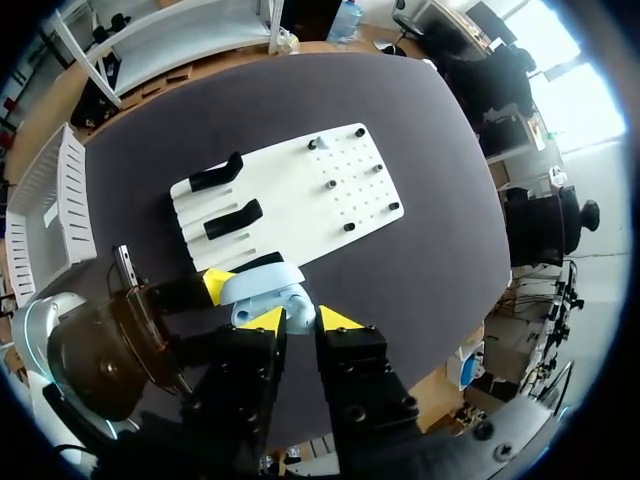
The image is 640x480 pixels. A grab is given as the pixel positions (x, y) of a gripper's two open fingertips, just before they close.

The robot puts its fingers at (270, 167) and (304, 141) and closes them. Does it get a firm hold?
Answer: No

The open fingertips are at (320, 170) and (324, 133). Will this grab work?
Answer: Yes

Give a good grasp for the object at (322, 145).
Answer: [[302, 152], [331, 145]]

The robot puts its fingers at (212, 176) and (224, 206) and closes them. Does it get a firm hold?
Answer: No

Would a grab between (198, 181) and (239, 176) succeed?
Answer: No

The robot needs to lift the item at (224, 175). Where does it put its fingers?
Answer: [[213, 164], [223, 193]]

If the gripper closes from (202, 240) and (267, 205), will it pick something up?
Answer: Yes

